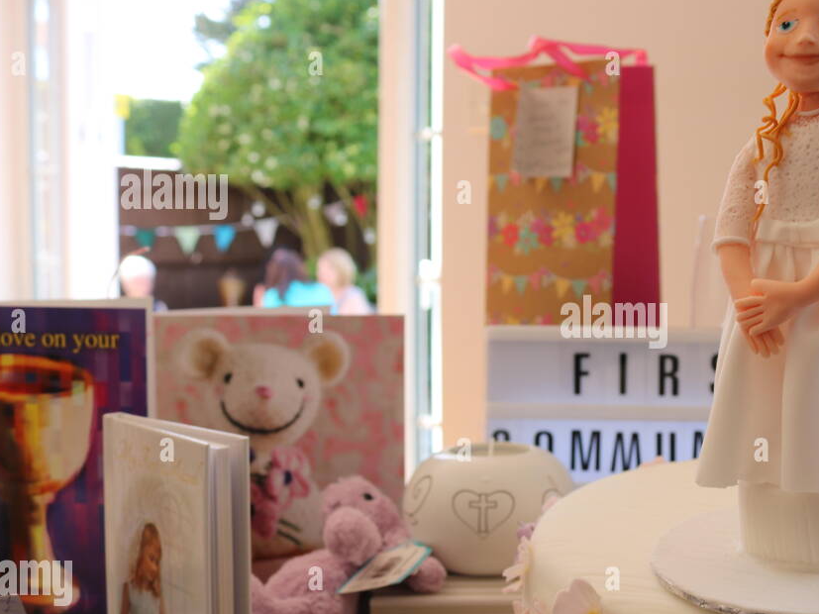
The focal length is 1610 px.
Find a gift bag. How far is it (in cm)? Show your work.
Pixel: (567, 181)
Edge pixels: (567, 45), (570, 310)
Span in pixels = sqrt((570 - 567)**2 + (310 - 45)**2) = 265 px
Physical span ~ 16.6 cm
Distance from the camera = focal length * physical span / span in pixels = 1610 * 16.6 / 265 = 100.9 cm
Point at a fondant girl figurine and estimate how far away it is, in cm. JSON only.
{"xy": [811, 297], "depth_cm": 54.7}
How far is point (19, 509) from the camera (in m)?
0.72
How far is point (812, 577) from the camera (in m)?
0.57
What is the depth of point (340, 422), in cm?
83.3
